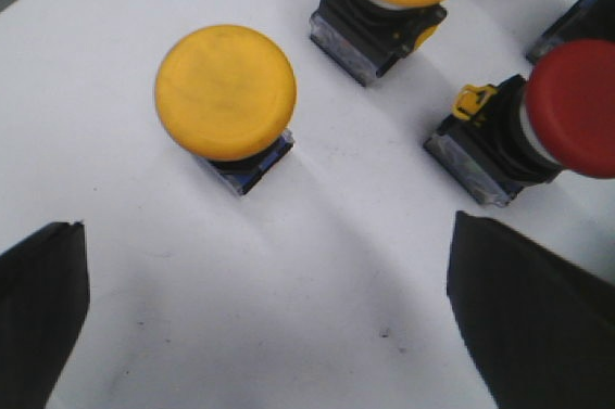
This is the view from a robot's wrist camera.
From this photo, how wide is the yellow button near (226,91)? [m] Round it. Reply in plain English.
=> Somewhere near 0.04 meters.
If I'm looking through this camera, how far away is the yellow button near (226,91)? [m] Round it. Reply in plain English.
=> That's 0.14 meters.
Tell me the distance between the yellow button near (226,91) and the red button near (570,107). [m] Round it. Reply in plain English.
=> About 0.09 meters apart.
